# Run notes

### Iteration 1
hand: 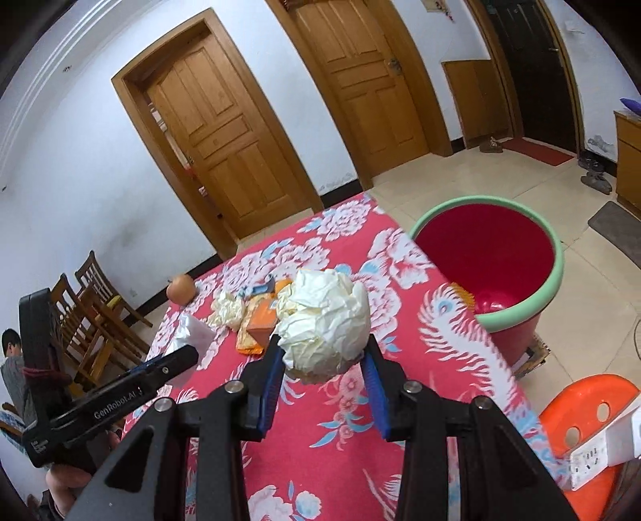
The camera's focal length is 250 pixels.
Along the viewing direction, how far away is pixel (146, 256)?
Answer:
184.3 centimetres
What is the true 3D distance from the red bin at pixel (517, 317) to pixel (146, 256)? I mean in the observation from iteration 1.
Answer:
246.6 centimetres

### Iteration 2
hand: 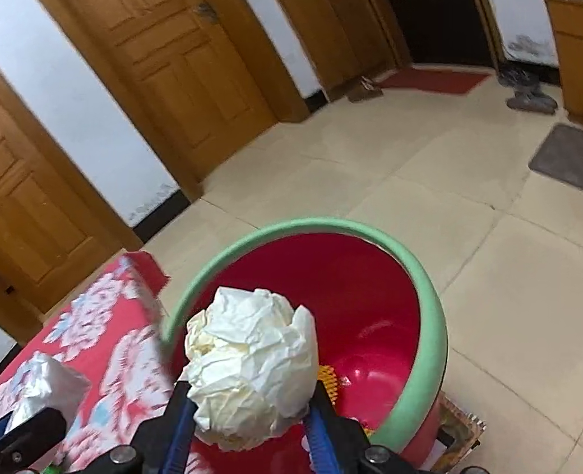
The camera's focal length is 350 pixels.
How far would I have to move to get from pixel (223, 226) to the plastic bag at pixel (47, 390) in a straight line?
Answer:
145.5 centimetres
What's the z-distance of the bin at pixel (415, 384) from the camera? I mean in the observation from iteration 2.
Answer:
16.1 centimetres
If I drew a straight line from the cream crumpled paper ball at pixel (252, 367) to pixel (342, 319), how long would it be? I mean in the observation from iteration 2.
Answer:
30.3 centimetres
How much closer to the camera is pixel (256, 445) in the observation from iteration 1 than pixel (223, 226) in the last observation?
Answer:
136.9 centimetres
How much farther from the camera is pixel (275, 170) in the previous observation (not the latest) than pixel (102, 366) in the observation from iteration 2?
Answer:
163.8 centimetres
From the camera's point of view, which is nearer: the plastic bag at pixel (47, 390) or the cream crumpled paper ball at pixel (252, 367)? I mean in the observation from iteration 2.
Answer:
the cream crumpled paper ball
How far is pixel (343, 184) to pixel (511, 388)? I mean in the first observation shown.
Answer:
194.3 centimetres
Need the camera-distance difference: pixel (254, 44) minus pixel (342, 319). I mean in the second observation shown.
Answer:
152.6 centimetres
